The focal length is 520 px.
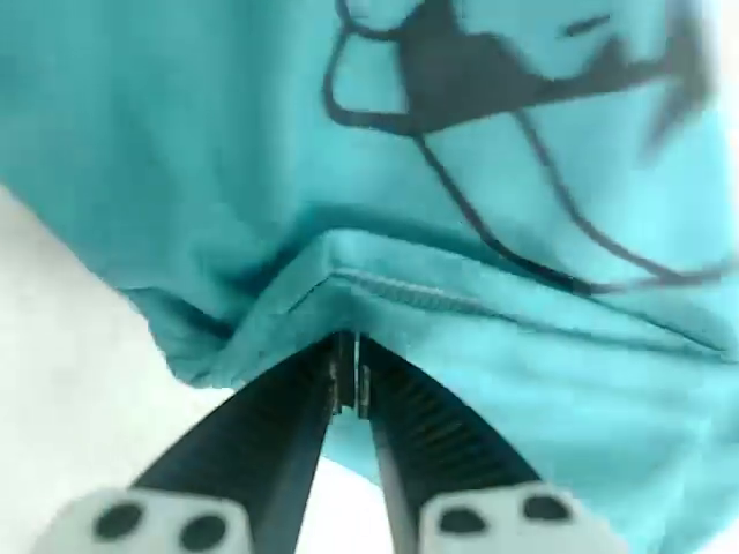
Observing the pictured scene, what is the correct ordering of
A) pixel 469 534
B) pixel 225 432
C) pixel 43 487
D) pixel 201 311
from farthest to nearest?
pixel 43 487 > pixel 201 311 > pixel 225 432 > pixel 469 534

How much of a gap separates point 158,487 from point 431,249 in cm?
7.5

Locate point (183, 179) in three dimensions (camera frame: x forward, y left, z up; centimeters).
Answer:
(12.2, 4.6, 2.3)

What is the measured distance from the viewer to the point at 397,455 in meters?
0.092

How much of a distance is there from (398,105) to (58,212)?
85 mm

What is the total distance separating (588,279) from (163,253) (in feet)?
0.340

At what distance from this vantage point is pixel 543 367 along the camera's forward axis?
0.454 ft

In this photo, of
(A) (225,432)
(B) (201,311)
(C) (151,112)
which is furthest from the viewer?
(B) (201,311)

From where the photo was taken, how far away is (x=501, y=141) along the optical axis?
114 mm

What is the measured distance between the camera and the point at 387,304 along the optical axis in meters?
0.131

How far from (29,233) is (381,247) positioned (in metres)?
0.094

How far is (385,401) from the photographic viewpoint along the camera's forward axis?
10.9 centimetres

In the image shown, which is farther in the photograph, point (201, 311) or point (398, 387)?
point (201, 311)

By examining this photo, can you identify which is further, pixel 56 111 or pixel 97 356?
pixel 97 356

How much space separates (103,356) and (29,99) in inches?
2.99

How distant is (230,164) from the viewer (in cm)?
12.0

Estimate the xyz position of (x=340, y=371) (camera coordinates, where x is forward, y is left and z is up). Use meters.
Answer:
(0.126, 0.010, -0.023)

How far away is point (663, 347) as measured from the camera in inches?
5.39

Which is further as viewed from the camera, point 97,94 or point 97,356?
point 97,356

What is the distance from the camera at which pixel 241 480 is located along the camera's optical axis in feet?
0.276

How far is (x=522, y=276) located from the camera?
0.128 m

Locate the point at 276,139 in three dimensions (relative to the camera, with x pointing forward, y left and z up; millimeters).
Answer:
(114, 23, 30)

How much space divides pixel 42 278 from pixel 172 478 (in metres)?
0.092
